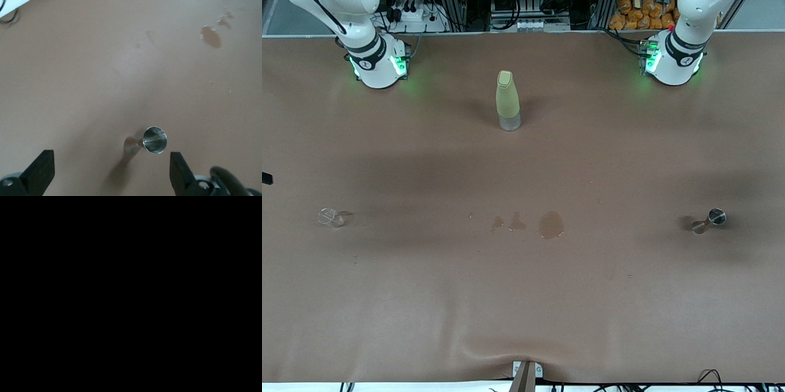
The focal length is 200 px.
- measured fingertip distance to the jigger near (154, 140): 21.9 centimetres.
